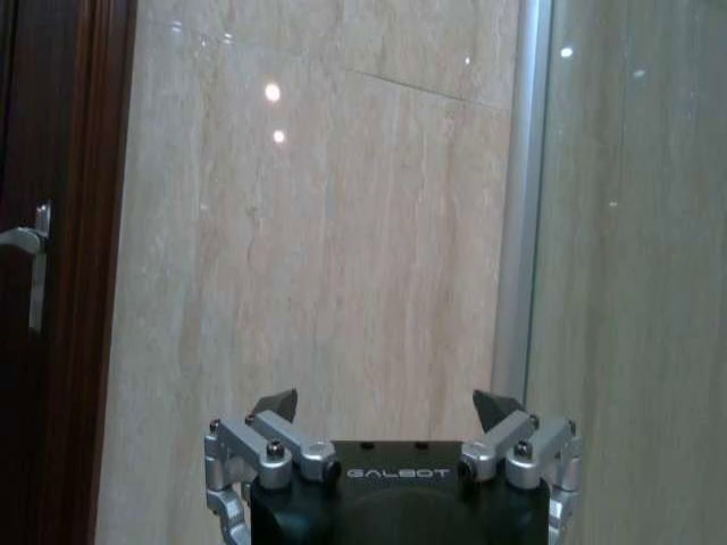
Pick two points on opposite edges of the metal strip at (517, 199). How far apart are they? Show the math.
True span ~ 4.2 cm
Edges: (506, 198), (537, 201)
Apparent span = sqrt((537 - 506)**2 + (201 - 198)**2) = 31 px
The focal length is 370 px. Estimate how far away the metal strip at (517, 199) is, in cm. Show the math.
Distance from the camera = focal length * true span / apparent span = 370 * 4.2 / 31 = 50.1 cm
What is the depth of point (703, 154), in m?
0.60
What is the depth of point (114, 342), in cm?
43.7
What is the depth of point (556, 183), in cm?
51.6
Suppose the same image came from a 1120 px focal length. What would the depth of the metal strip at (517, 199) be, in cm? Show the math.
Distance from the camera = focal length * true span / apparent span = 1120 * 4.2 / 31 = 151.7 cm
